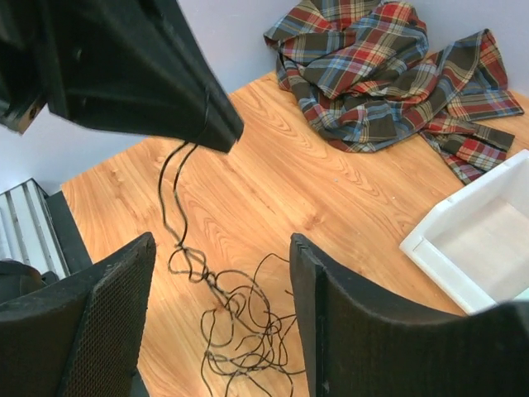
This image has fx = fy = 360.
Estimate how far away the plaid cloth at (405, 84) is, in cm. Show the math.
True span ≈ 41.3 cm
Edges: (275, 49), (515, 114)
Span in pixels = √((515 - 275)² + (114 - 49)²) = 249 px
Depth = focal length · true span / span in pixels = 360 · 41.3 / 249 = 59.7 cm
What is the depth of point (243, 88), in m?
0.695
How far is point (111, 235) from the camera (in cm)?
52.7
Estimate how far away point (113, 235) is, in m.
0.526
